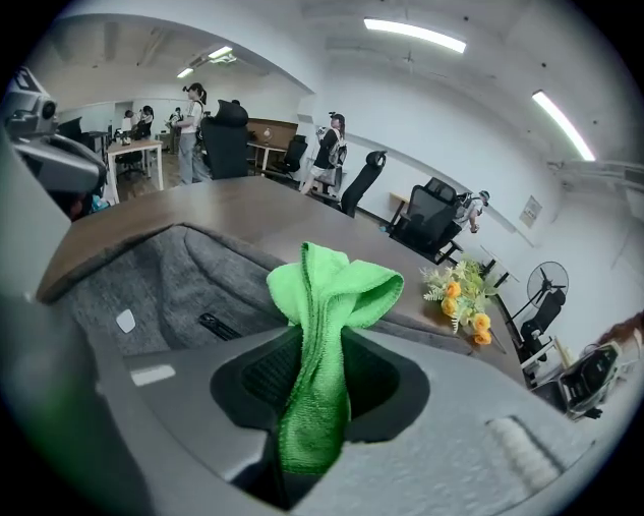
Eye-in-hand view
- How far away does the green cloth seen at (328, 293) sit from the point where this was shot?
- Its depth is about 10.0 cm.
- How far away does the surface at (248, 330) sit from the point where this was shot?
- Its depth is about 11.9 cm.
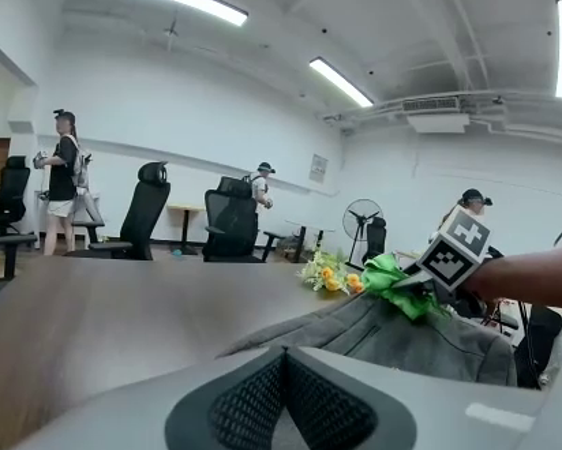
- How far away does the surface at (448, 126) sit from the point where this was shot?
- Its depth is about 253.0 cm.
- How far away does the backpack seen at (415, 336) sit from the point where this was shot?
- Its depth is about 27.6 cm.
